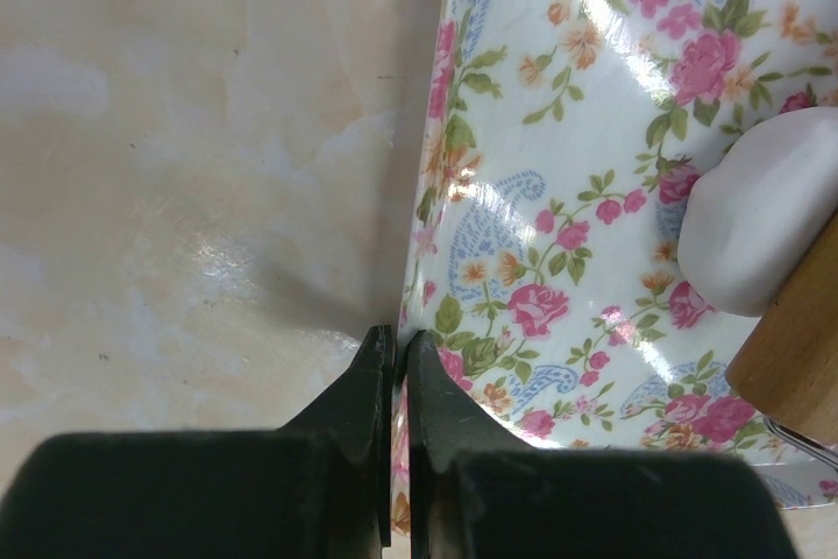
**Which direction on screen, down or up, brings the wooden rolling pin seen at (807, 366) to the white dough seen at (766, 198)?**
up

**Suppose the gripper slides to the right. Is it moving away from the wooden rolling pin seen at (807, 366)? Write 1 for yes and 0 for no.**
0

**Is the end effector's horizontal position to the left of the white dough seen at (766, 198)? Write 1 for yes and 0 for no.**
1

